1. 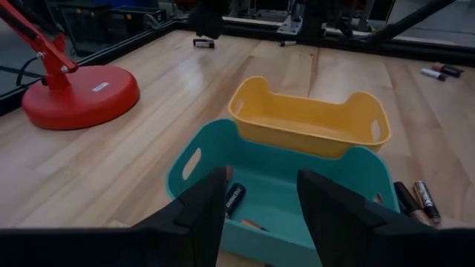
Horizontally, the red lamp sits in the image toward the left.
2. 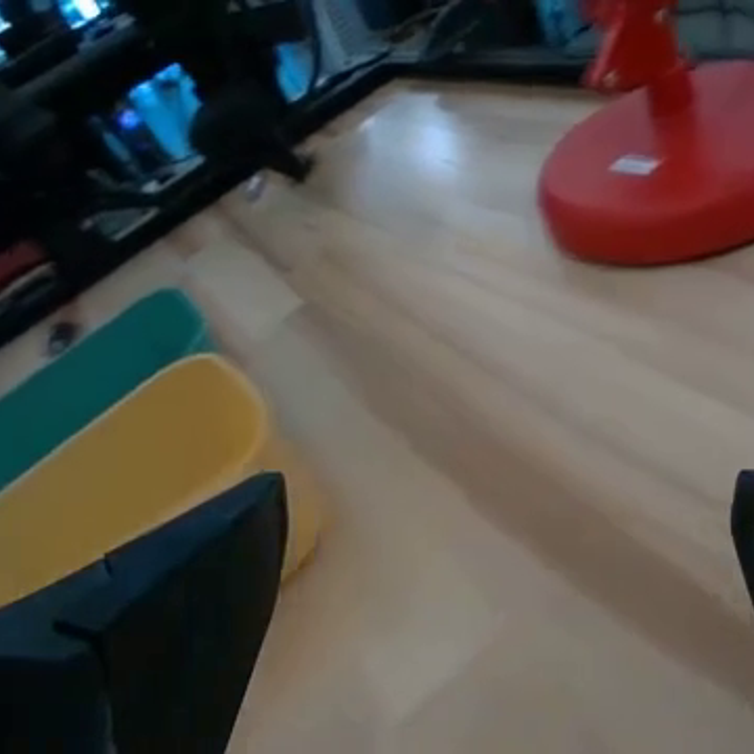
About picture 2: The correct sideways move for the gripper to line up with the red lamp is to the right.
